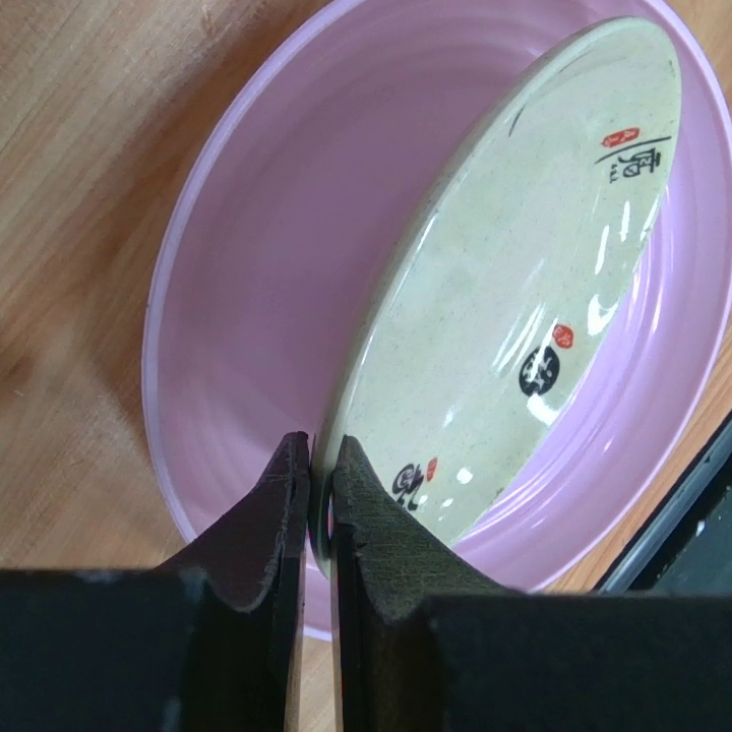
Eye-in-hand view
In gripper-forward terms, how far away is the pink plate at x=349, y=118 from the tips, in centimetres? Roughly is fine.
about 8 cm
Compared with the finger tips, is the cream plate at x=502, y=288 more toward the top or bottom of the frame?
top
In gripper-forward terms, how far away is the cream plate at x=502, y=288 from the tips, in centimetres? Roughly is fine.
about 6 cm
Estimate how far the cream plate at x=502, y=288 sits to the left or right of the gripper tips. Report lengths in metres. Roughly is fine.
0.05 m right
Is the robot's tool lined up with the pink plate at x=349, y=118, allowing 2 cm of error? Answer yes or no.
no
